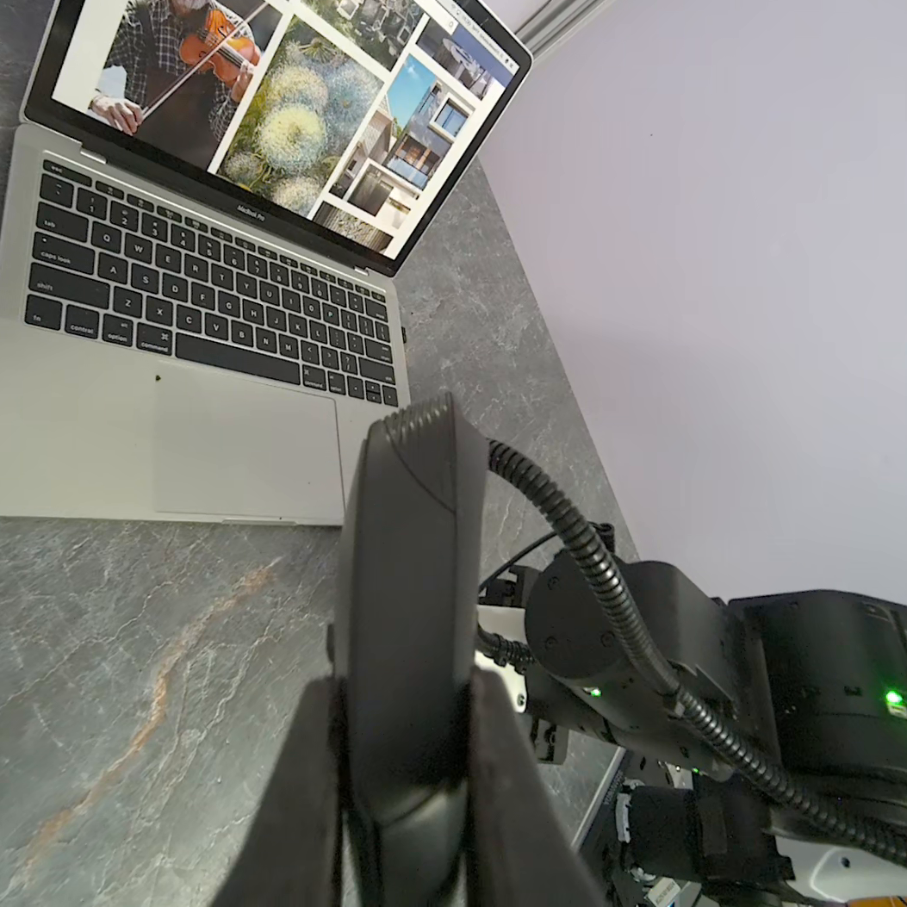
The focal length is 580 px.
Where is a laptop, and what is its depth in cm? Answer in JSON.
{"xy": [275, 79], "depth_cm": 38.3}
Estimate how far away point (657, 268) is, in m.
0.72
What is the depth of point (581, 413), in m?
0.79
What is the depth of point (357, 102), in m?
0.42
